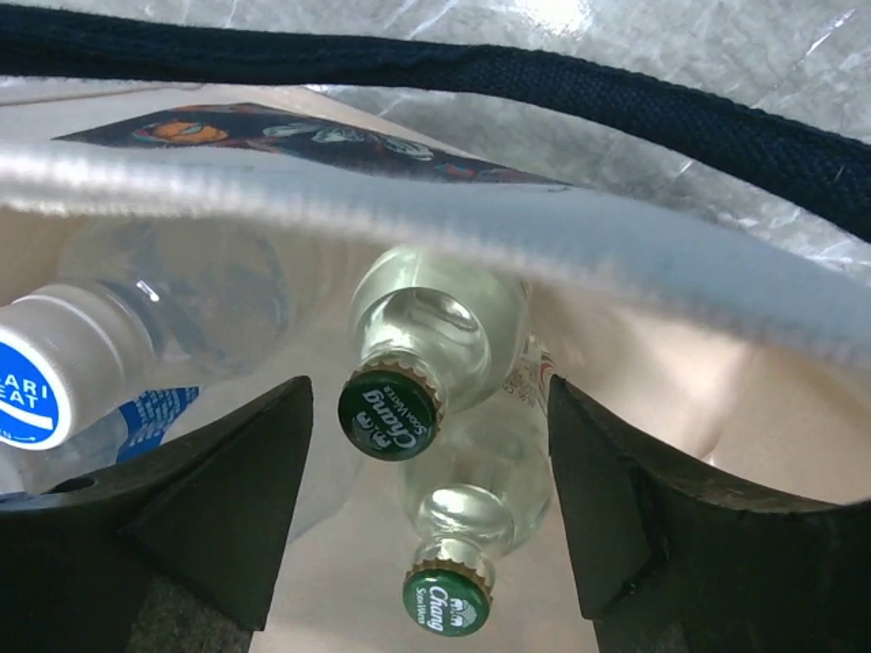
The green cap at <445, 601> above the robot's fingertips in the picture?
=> No.
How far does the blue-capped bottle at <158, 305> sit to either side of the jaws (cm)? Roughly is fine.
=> Left: 6 cm.
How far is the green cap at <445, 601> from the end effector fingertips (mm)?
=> Roughly 66 mm.
